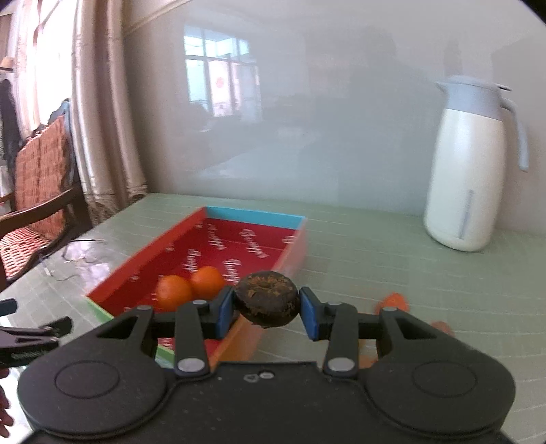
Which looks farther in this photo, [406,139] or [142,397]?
[406,139]

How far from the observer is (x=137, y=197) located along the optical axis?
2.274 ft

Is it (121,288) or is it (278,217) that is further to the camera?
(278,217)

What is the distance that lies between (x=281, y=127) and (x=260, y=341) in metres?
0.418

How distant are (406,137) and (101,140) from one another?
0.767 m

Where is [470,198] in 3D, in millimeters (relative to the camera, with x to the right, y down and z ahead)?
(293, -50, 282)

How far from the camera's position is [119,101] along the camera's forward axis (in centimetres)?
55.6

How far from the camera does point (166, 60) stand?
1.714 ft

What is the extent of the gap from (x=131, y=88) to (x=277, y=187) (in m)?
0.553

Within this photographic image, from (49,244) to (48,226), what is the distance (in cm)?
33.4

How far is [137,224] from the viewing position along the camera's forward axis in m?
0.505

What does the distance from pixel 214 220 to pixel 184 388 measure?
365 mm

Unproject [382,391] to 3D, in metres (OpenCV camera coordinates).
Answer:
(0.025, 0.035, 0.045)

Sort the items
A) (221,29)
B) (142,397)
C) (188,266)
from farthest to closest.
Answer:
(221,29) → (188,266) → (142,397)

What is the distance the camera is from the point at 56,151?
679 mm

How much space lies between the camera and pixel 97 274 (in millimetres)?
345

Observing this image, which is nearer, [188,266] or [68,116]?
[188,266]

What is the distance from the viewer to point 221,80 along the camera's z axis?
50.0cm

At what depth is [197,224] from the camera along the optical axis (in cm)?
38.7

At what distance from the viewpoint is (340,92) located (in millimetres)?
415

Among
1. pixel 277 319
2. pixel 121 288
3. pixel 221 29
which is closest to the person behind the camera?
pixel 277 319

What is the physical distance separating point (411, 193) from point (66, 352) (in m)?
0.530

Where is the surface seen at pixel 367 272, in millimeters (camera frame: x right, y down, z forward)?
(132, 51, 318)
